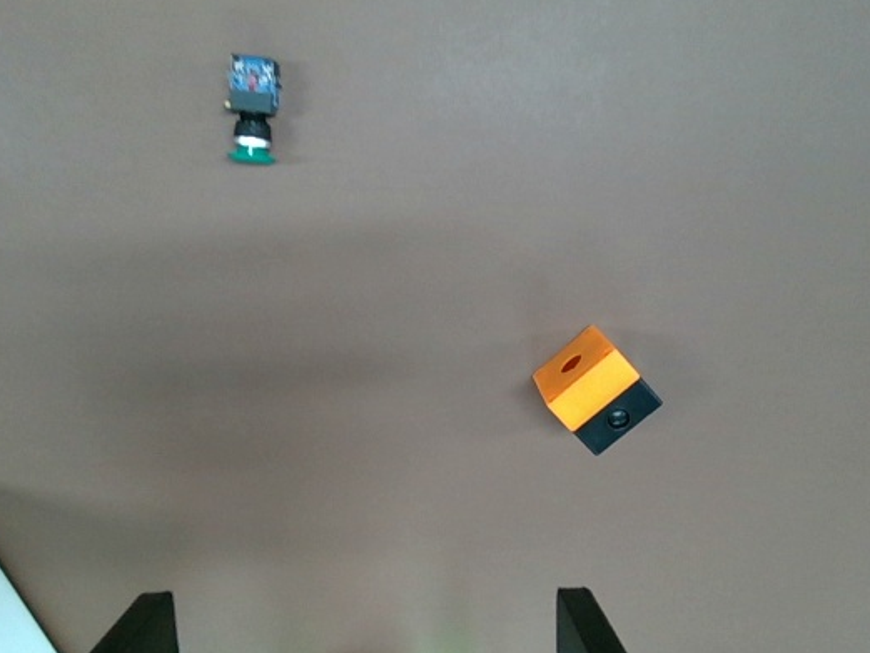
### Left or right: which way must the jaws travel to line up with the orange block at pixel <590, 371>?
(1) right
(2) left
(1)

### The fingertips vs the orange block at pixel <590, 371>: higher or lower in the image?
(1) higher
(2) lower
(2)

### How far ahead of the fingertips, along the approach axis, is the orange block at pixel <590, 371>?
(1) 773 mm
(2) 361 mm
(2)

